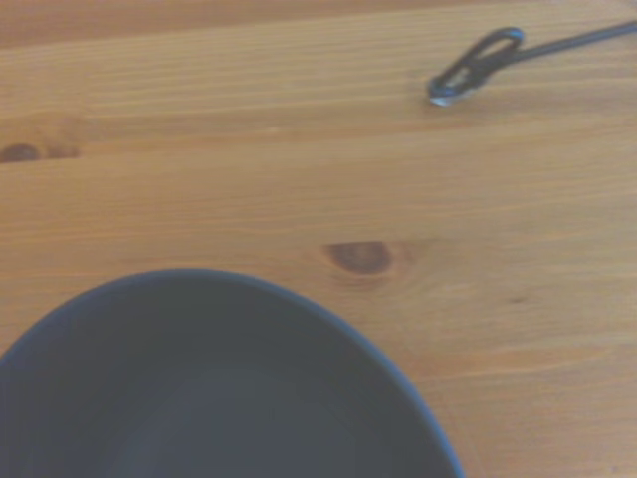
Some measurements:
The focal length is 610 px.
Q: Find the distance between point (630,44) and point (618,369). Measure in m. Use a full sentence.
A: Taking depth into account, point (630,44) and point (618,369) are 0.138 metres apart.
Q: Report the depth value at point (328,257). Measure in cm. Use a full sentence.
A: The camera is separated from point (328,257) by 25.0 centimetres.
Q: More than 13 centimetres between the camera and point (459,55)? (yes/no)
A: Yes
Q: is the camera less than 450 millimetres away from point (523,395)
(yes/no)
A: Yes
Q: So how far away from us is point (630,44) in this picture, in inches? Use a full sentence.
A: From the lens, point (630,44) is about 10.3 inches away.
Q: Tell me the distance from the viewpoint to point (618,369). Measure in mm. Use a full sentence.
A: The distance between the lens and point (618,369) is 230 millimetres.
